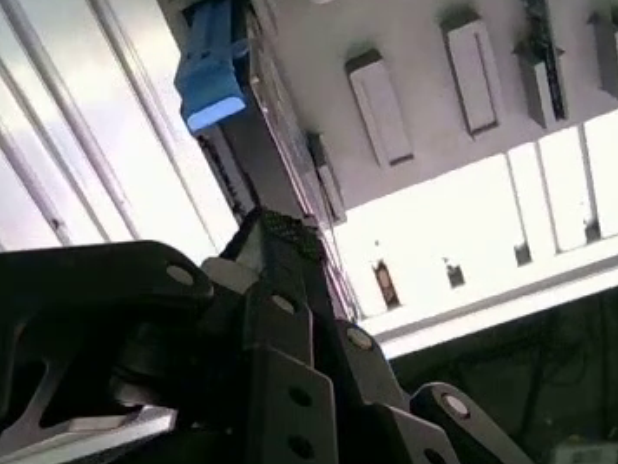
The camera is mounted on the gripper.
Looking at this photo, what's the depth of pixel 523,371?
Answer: 150.1 cm.
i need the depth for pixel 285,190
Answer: 21.0 cm.
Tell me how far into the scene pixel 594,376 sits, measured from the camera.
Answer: 152.9 cm.
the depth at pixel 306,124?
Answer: 35.5 cm.
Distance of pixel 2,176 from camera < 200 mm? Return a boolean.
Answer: False
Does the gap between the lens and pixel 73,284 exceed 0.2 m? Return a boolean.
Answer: False
